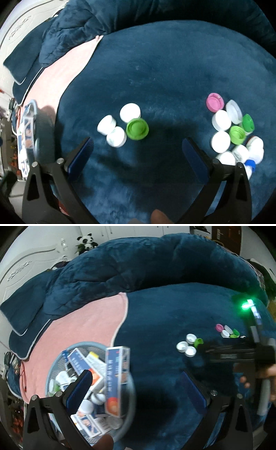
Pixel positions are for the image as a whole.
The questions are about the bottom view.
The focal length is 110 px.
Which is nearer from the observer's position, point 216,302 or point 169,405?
point 169,405

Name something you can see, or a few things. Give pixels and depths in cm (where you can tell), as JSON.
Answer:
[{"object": "dark blue plush blanket", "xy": [172, 315], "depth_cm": 36.7}, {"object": "round grey mesh basket", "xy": [57, 364]}, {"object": "pink towel", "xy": [82, 325], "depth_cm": 41.2}]

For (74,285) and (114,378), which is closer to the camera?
(114,378)

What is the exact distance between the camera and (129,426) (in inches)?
5.85

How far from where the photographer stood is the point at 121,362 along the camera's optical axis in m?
0.181

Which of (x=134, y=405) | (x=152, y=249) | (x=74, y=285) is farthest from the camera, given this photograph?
(x=74, y=285)

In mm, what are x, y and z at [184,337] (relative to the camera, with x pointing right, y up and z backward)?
(145, 8, -306)

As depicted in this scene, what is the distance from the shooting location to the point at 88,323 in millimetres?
414

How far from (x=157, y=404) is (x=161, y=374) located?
8.0 cm

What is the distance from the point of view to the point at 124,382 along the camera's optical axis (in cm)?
17.7

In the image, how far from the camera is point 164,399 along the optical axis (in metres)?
0.225

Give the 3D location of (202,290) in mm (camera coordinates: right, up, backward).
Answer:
(333, 260, -429)

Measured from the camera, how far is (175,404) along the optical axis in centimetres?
21.4

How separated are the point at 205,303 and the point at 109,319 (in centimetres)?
42.3

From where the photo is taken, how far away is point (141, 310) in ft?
1.334

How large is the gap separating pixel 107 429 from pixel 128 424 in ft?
0.156

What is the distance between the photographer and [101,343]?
0.341 m

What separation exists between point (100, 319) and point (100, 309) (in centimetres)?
7.3
